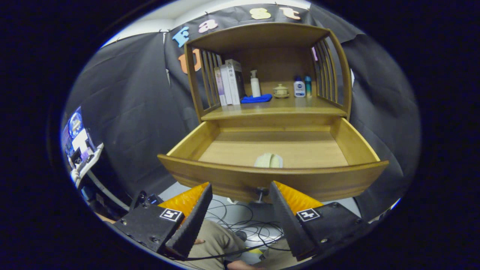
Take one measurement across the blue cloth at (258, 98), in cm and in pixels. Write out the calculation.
True size ~ 16.4 cm
Opposite edges: (240, 100), (272, 97)
Size in the image = sqrt((272 - 240)**2 + (100 - 97)**2) = 32 px
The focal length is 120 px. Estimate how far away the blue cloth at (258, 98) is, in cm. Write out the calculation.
Distance = focal length * true size / size in the image = 120 * 16.4 / 32 = 61.5 cm
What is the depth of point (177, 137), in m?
1.18
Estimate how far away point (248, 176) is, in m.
0.19
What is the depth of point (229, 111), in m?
0.49
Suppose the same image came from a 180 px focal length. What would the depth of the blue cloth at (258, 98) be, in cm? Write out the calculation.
Distance = focal length * true size / size in the image = 180 * 16.4 / 32 = 92.2 cm
